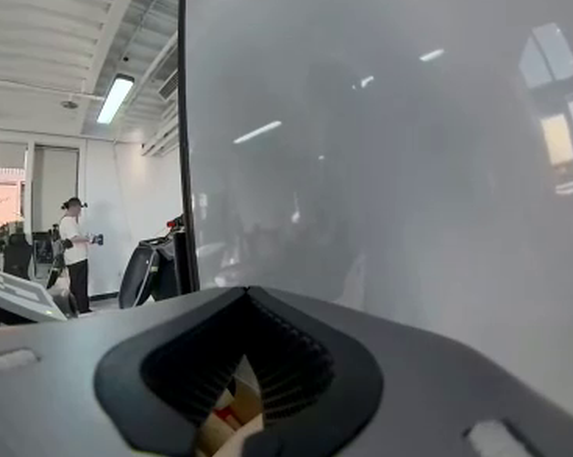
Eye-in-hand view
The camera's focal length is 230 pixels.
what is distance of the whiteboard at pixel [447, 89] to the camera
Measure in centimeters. about 11.1 centimeters
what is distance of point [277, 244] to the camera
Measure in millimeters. about 207 millimeters
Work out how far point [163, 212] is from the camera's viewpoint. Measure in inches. about 155.0 inches
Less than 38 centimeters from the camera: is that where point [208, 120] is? yes
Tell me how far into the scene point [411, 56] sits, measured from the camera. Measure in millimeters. about 117 millimeters
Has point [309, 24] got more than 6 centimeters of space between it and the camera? yes
